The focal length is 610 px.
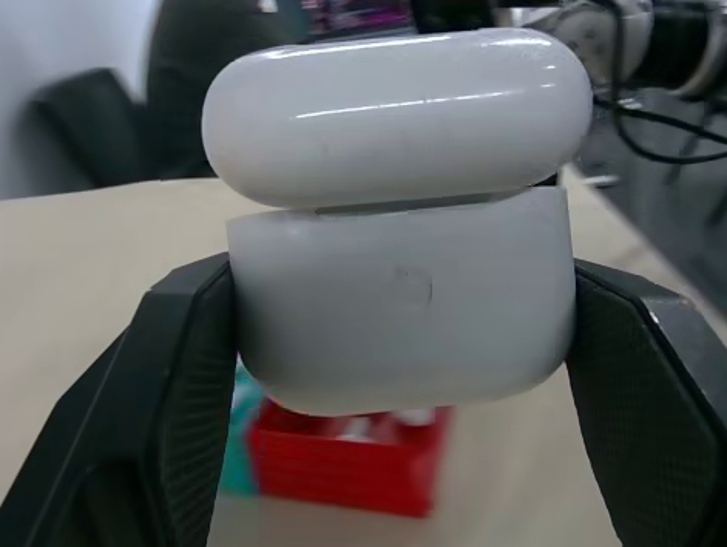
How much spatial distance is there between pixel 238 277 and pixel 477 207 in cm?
3.7

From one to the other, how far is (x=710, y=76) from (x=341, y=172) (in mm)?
387

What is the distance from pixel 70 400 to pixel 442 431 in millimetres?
262

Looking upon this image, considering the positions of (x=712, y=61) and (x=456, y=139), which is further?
(x=712, y=61)

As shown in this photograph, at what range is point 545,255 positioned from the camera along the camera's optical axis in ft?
0.29

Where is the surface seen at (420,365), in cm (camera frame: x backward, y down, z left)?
(-8.7, 1.3, -0.8)

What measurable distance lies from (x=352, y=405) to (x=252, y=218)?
0.03 m

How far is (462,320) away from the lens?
8.6cm

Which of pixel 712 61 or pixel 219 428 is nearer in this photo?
pixel 219 428

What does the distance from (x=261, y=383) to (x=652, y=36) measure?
0.36 m

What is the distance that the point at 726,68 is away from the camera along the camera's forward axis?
1.220ft

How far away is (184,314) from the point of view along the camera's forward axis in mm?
76

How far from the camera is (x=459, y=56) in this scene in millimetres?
82

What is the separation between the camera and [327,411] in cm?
9.3

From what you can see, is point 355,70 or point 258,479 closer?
point 355,70

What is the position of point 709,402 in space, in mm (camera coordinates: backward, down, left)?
(-62, 13, -35)

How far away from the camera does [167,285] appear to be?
0.279 feet

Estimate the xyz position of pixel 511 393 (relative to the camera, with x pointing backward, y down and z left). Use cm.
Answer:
(-9.3, 1.8, -2.2)

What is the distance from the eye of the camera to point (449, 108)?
79 millimetres

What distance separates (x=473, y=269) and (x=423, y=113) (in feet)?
0.07

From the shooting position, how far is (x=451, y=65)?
8.1 cm
